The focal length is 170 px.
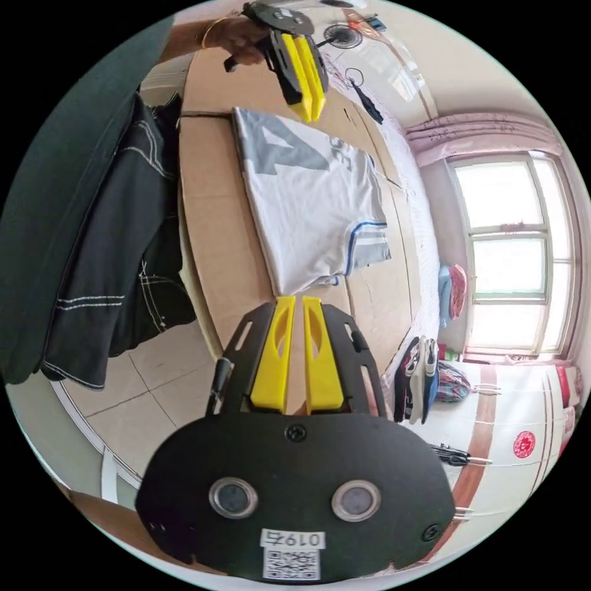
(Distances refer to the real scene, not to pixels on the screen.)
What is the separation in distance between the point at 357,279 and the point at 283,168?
356 mm

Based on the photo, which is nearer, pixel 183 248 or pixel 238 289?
pixel 183 248

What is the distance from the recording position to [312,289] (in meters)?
0.37

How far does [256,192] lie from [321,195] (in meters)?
0.18

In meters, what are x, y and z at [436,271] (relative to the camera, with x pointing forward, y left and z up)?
(1.919, -1.930, 0.398)

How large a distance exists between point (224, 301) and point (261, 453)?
0.25 meters

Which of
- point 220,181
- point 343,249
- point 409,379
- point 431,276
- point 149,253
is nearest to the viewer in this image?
point 149,253

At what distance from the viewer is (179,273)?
0.701 ft

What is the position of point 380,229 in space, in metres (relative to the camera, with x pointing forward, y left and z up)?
(0.574, -0.309, 0.264)

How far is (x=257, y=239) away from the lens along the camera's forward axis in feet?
0.96

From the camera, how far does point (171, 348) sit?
2.771ft

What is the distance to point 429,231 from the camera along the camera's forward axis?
1.71 metres

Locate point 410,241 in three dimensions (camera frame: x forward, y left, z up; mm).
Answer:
(925, -716, 374)

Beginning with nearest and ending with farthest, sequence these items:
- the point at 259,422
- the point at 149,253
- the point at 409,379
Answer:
the point at 259,422 < the point at 149,253 < the point at 409,379

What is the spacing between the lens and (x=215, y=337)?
249 millimetres

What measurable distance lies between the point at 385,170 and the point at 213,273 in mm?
1053

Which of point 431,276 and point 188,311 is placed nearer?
point 188,311

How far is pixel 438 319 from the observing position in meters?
2.05

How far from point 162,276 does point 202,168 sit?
0.20 meters

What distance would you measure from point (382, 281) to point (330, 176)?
41.3 centimetres

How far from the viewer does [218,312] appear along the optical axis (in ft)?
0.83

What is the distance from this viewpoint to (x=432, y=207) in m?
2.06
